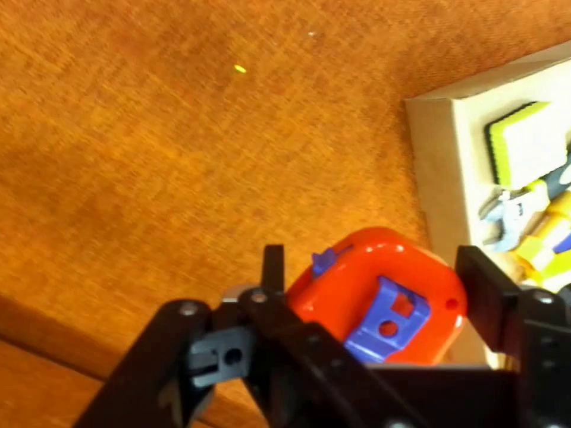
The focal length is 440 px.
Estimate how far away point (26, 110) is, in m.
0.239
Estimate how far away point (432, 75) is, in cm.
31.1
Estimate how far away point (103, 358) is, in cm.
28.4
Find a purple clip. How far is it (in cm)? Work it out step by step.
Position in the image: (372, 345)
Opposite edges: (365, 315), (411, 338)
Span in the image = √((411 − 365)² + (338 − 315)²) = 51 px
Real span ≈ 1.8 cm
Distance from the camera = focal length × real span ÷ span in the image = 440 × 1.8 ÷ 51 = 15.5 cm
